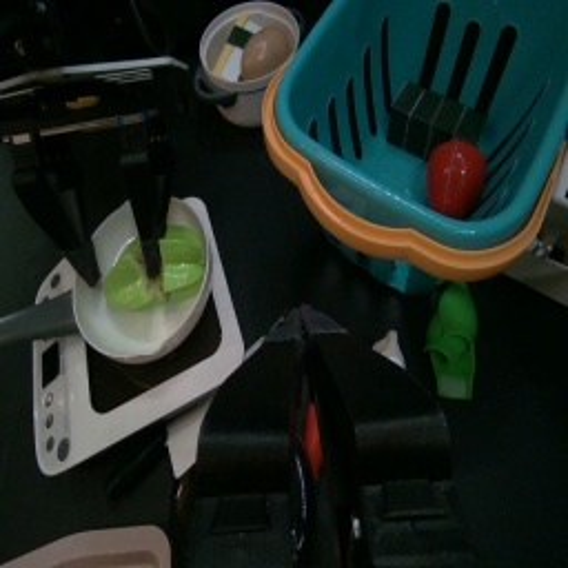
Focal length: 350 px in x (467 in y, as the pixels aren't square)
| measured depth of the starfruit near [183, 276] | 30.5 cm. |
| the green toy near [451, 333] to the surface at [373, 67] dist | 23.2 cm. |
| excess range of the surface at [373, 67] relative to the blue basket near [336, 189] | 12.9 cm. |
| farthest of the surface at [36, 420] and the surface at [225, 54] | The surface at [225, 54]. |
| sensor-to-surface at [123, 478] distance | 27.9 cm. |
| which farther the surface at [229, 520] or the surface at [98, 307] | The surface at [98, 307]. |
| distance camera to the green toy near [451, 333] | 28.6 cm. |
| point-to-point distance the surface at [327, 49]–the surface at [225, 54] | 21.0 cm. |
